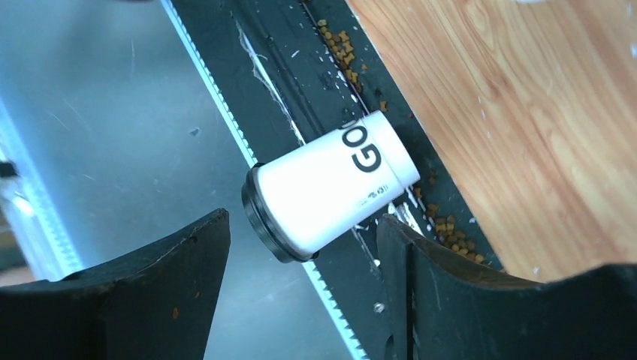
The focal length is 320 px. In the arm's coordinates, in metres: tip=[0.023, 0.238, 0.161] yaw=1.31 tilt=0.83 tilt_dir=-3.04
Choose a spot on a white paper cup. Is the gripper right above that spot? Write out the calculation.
White paper cup: pixel (312, 193)
Where the gripper would land: (351, 190)
Gap right in the image ~ -0.024 m
Gap up in the image ~ 0.000 m
Image right, in the arm's axes = (cos(yaw), sin(yaw)) = (cos(1.31), sin(1.31)) = (0.258, 0.966)
Image up, in the arm's axes = (-sin(yaw), cos(yaw)) = (-0.966, 0.258)
Move = gap right * image right + gap up * image up = -0.024 * (0.258, 0.966) + 0.000 * (-0.966, 0.258) = (-0.006, -0.023) m
New position = tip + move = (0.023, 0.238) + (-0.006, -0.023) = (0.017, 0.215) m
Length of the move = sqrt((-0.006)**2 + (-0.023)**2) = 0.024 m
Lined up (within 0.02 m)? 0.024 >= 0.02, so no
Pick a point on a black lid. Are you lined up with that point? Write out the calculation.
Black lid: pixel (273, 239)
Where the gripper would land: (351, 190)
Gap right in the image ~ -0.049 m
Gap up in the image ~ -0.033 m
Image right, in the arm's axes = (cos(yaw), sin(yaw)) = (cos(1.31), sin(1.31)) = (0.258, 0.966)
Image up, in the arm's axes = (-sin(yaw), cos(yaw)) = (-0.966, 0.258)
Move = gap right * image right + gap up * image up = -0.049 * (0.258, 0.966) + (-0.033) * (-0.966, 0.258) = (0.019, -0.056) m
New position = tip + move = (0.023, 0.238) + (0.019, -0.056) = (0.042, 0.182) m
Length of the move = sqrt(0.019**2 + (-0.056)**2) = 0.059 m
Lined up (within 0.02 m)? 0.059 >= 0.02, so no
